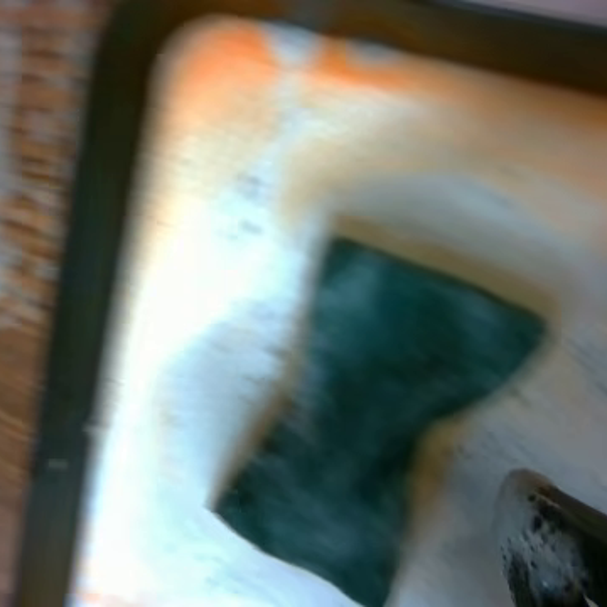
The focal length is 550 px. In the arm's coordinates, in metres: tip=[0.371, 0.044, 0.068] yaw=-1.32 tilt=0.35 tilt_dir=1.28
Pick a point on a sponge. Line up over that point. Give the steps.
Sponge: at (390, 413)
Where the gripper would land: (298, 378)
Offset right in the picture ≈ 0.025 m
Offset up in the picture ≈ -0.004 m
Picture right, in the arm's axes = (cos(yaw), sin(yaw)) = (cos(-1.32), sin(-1.32)) = (0.248, -0.969)
Picture up, in the arm's axes = (-sin(yaw), cos(yaw)) = (0.969, 0.248)
Move = offset right × picture right + offset up × picture up = 0.025 × (0.248, -0.969) + (-0.004) × (0.969, 0.248) = (0.002, -0.025) m
Target = tip + move = (0.371, 0.044) + (0.002, -0.025) = (0.373, 0.019) m
Length of the move = √(0.002² + (-0.025)²) = 0.025 m
Lined up before the move (within 0.02 m)? 0.025 ≥ 0.02, so no
